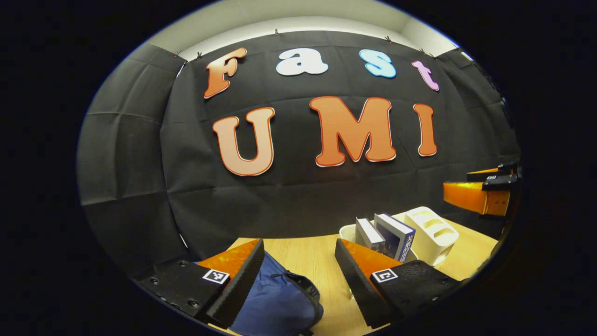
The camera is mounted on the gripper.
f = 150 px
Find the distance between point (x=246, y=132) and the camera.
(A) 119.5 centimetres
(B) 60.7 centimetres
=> B
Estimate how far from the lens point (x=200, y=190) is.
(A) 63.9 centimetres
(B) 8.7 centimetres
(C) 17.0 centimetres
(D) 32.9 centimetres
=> A
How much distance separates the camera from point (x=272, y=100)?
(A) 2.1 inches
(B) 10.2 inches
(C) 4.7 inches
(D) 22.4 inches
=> D
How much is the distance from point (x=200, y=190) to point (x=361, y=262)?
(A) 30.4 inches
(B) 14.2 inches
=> A
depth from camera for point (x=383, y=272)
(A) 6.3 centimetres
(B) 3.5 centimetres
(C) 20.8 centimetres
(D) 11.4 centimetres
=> A
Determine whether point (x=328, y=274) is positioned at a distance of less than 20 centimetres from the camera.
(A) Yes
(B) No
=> B
